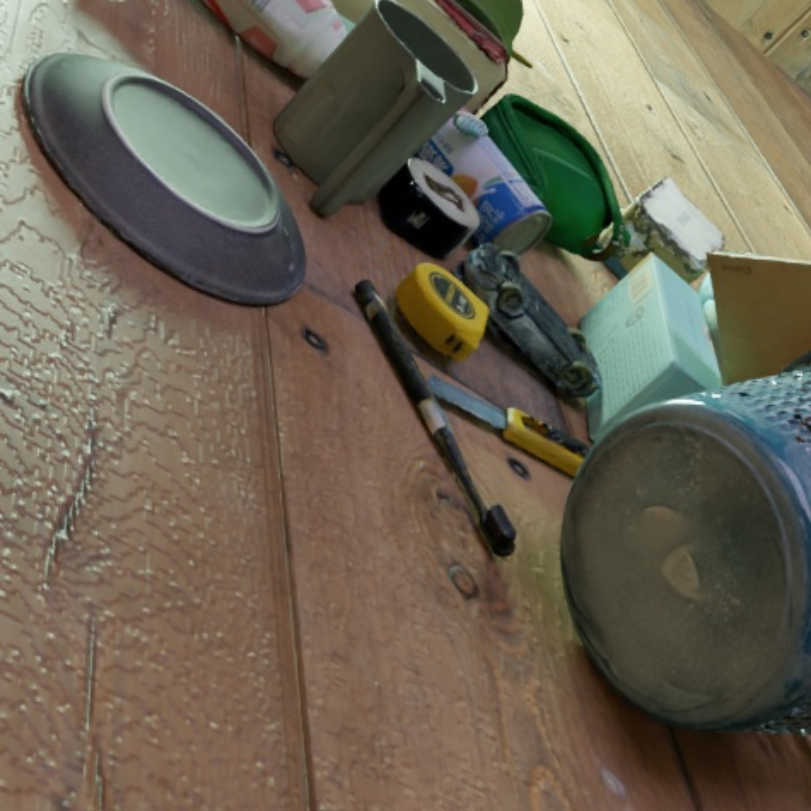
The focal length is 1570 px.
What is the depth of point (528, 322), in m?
0.967
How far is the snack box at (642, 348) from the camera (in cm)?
103.2
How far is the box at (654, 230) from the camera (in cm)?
134.2
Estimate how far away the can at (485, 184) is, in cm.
109.4
